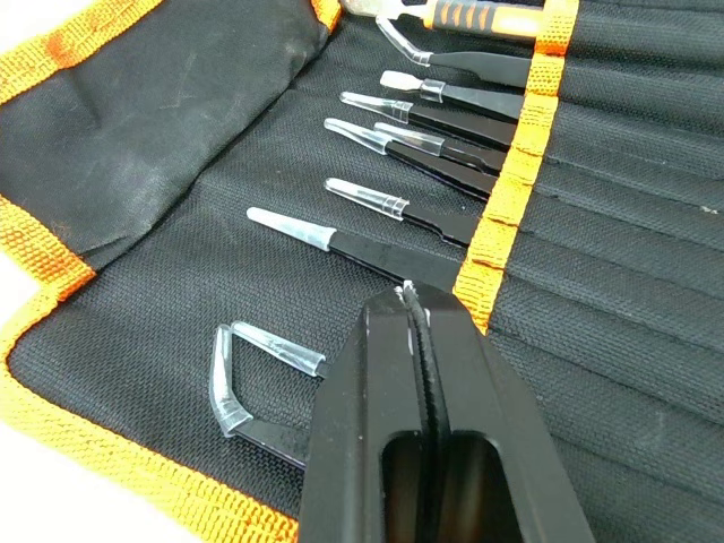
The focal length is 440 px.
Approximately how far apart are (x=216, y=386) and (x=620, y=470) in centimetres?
8.4

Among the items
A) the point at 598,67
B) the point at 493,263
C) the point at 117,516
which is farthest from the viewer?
the point at 598,67

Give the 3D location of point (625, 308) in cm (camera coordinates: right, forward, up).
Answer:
(6.1, 10.2, -0.9)

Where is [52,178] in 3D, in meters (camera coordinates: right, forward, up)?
(-0.089, 0.129, 0.026)

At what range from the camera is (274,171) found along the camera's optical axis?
0.453 ft

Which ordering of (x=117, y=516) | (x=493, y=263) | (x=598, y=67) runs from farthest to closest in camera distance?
(x=598, y=67)
(x=493, y=263)
(x=117, y=516)

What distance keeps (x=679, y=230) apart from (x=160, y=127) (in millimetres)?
155

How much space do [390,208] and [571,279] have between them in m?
0.050

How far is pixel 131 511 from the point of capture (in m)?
0.086

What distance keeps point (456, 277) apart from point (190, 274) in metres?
0.068

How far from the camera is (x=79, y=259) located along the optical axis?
11.6cm

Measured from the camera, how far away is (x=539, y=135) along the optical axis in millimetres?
136

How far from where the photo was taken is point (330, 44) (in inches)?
6.87

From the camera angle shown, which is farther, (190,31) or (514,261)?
(190,31)

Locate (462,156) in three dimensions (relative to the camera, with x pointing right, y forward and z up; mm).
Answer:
(31, 135, 34)

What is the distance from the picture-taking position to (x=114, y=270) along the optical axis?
0.118 metres

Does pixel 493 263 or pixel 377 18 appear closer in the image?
pixel 493 263

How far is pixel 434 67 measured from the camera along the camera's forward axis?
0.157 meters

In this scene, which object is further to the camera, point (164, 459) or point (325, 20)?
point (325, 20)

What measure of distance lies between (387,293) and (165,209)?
7.5cm

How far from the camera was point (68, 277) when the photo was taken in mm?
114

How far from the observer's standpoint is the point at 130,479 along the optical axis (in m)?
0.089

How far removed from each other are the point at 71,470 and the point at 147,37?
0.475 ft
